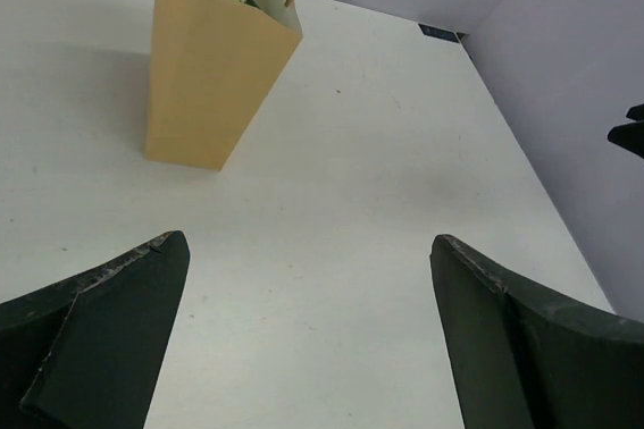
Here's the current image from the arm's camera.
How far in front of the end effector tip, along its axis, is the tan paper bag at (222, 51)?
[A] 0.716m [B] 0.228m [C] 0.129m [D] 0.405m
B

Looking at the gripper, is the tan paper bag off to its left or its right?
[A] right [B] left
B

